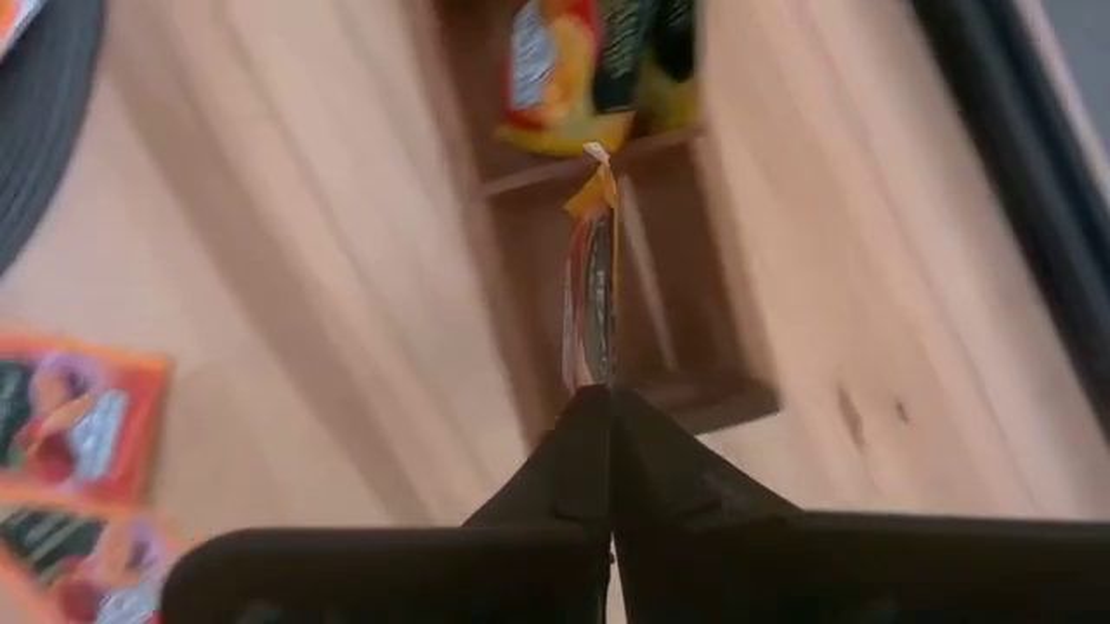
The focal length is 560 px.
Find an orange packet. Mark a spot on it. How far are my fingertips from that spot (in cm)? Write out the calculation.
Where the fingertips would meet: at (603, 410), depth ≈ 10.9 cm
Orange packet: at (82, 390), depth ≈ 21.8 cm
Forward = object depth − fingertip depth = 21.8 − 10.9 = 10.9 cm
Right of the fingertips ≈ -19.4 cm
Down from the fingertips ≈ 1.1 cm
Total distance = √(forward² + right² + down²) = √(10.9² + (-19.4)² + 1.1²) = 22.3 cm
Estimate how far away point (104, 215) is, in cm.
21.5
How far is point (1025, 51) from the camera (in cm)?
18.9
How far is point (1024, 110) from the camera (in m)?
0.19
